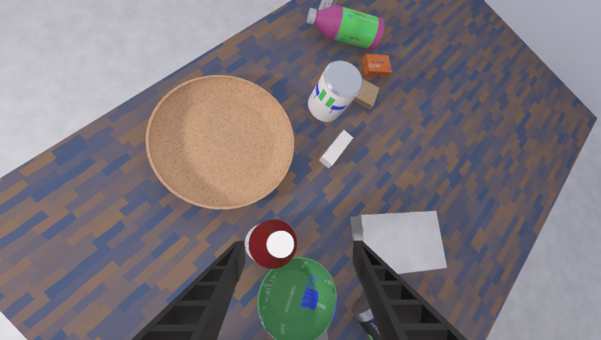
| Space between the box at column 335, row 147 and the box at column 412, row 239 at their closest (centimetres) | 10.6 |
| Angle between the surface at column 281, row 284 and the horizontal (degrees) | 0 |
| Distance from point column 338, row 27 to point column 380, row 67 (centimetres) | 13.0 |
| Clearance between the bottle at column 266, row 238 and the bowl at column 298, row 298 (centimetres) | 0.4 |
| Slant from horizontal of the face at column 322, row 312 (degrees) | 63 |
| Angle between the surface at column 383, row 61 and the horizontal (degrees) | 0 |
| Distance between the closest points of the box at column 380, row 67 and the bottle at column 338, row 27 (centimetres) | 1.3 |
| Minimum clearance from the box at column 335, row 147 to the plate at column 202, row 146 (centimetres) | 6.0 |
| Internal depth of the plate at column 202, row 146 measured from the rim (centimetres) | 2.6 |
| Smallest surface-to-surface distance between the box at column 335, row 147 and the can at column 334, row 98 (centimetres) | 3.1 |
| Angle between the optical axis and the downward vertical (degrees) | 21 |
